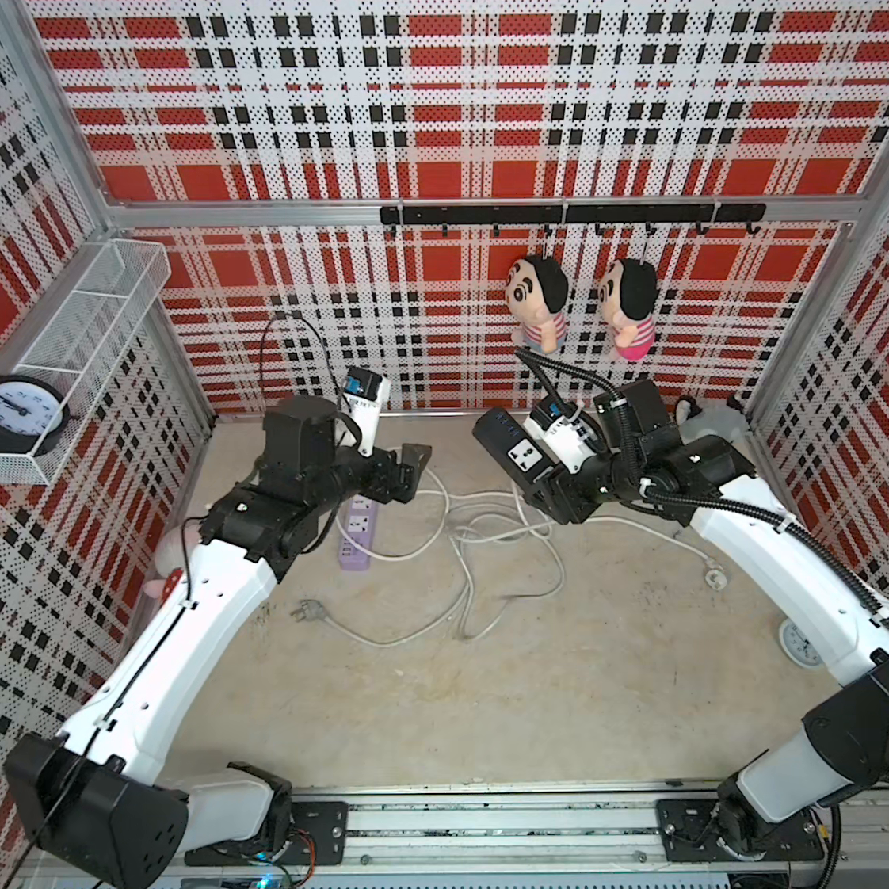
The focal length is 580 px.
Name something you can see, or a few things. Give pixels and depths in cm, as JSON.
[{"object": "white wire shelf basket", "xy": [124, 282], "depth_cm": 90.2}, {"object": "green circuit board", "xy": [276, 888], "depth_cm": 70.0}, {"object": "blue shorts hanging doll", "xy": [536, 289], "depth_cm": 92.6}, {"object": "pink skirt hanging doll", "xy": [628, 295], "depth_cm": 94.2}]
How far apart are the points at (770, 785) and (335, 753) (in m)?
0.543
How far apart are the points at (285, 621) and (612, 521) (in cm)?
59.1
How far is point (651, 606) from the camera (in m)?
0.961
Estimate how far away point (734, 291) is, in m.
1.059
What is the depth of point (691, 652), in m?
0.917
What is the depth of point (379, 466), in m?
0.646
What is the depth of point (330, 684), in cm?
88.2
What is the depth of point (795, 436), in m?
1.144
